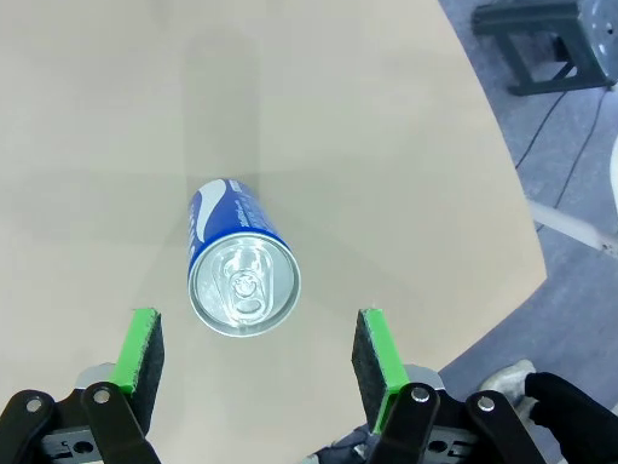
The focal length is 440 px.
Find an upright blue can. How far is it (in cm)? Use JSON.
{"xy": [241, 263], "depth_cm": 19.5}
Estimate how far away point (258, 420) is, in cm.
37.8
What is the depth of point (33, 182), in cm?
28.8
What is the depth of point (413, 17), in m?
0.300
